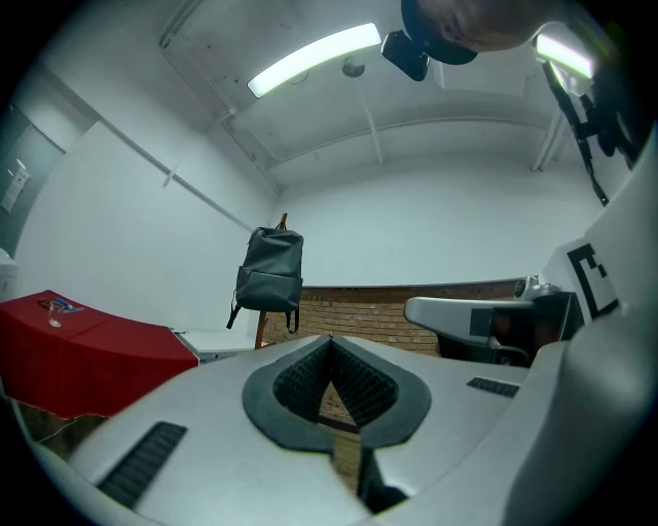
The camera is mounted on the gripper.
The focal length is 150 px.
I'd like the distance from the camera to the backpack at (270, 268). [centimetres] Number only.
71.0
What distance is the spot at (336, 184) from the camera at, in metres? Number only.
2.043
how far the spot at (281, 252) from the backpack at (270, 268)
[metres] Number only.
0.104
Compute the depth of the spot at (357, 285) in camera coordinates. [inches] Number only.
56.9
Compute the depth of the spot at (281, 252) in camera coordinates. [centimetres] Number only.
76.6
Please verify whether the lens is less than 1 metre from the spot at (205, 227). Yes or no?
no
